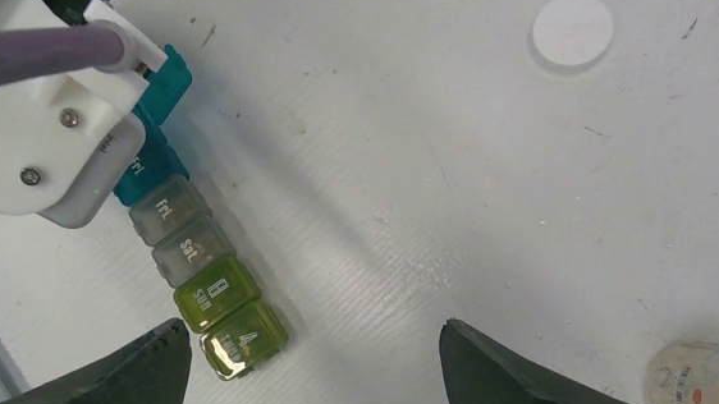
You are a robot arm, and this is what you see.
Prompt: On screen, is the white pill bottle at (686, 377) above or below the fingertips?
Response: In the picture, the white pill bottle at (686, 377) is below the fingertips.

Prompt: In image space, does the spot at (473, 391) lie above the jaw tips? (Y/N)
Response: N.

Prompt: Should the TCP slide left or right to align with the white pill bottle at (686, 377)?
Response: Looks like right.

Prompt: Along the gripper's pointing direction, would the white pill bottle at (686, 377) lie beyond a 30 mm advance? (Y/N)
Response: N

